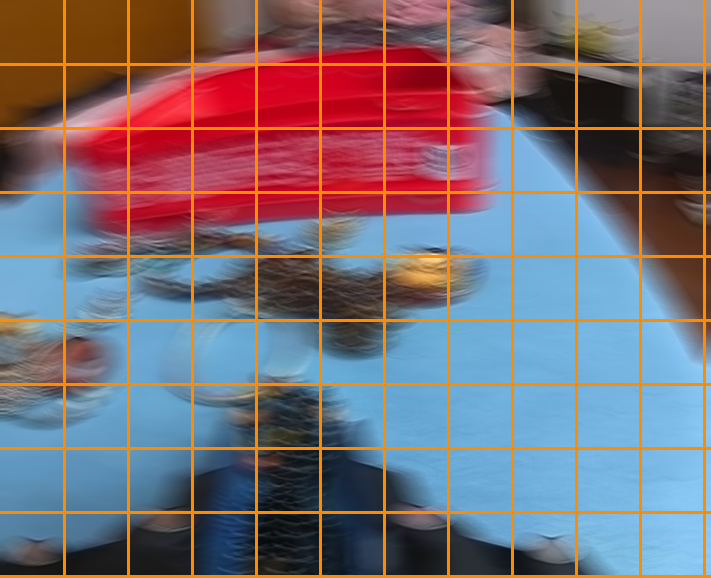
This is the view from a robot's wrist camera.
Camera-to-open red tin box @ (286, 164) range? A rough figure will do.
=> About 23 cm
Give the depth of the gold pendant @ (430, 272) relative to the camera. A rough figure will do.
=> About 18 cm
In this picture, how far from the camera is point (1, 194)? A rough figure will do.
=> About 229 cm
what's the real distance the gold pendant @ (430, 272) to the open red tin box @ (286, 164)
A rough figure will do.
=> About 10 cm
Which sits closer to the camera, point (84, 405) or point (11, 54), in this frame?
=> Point (84, 405)
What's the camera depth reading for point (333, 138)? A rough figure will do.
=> About 22 cm
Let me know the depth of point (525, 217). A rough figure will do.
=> About 23 cm
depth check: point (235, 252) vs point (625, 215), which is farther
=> Point (625, 215)
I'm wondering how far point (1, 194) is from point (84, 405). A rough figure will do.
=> About 325 cm
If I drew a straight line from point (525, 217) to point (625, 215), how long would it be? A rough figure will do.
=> About 140 cm
